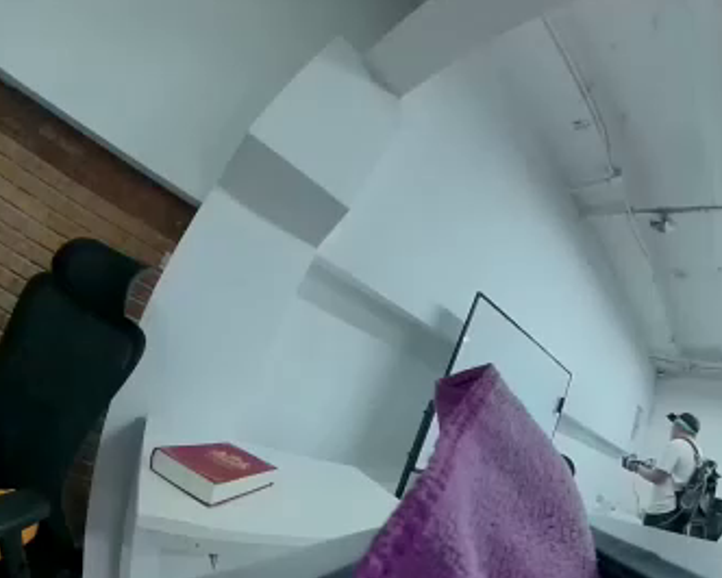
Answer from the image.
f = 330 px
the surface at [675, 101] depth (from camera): 132 cm
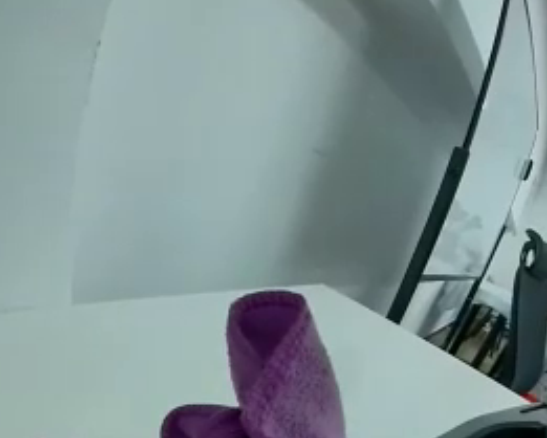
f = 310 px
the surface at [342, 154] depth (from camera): 88 cm
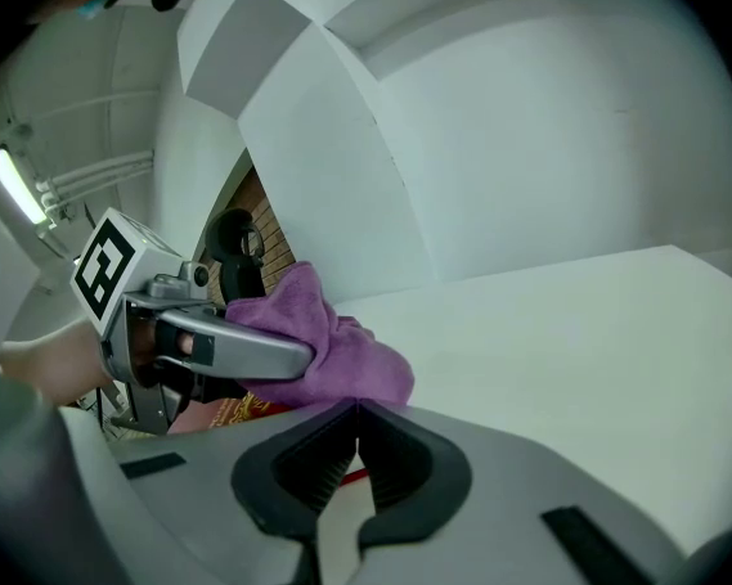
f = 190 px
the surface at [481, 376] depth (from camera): 16 cm
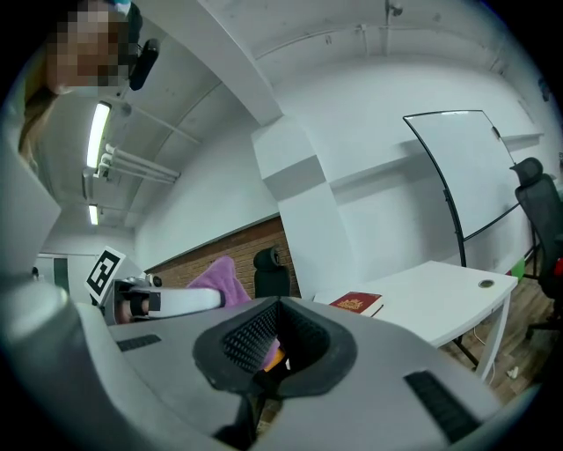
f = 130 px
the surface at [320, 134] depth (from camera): 94 cm
